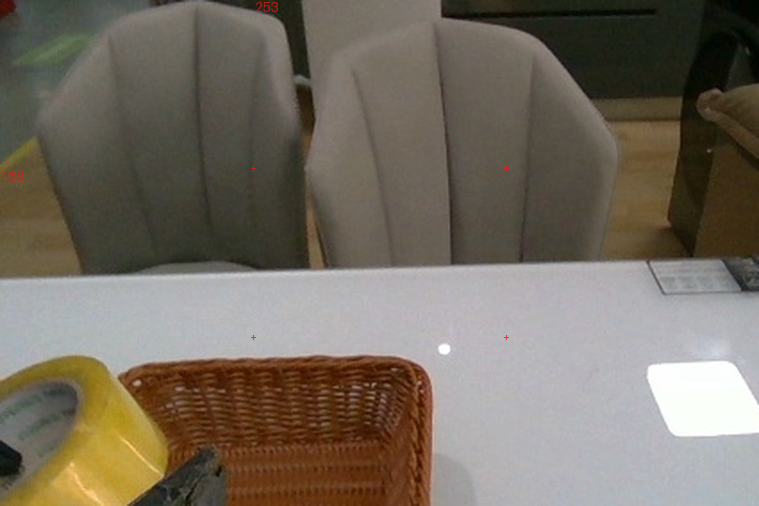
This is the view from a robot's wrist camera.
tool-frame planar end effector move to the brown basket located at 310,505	left: 117 mm and down: 300 mm
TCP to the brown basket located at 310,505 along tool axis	295 mm
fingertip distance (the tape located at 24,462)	322 mm
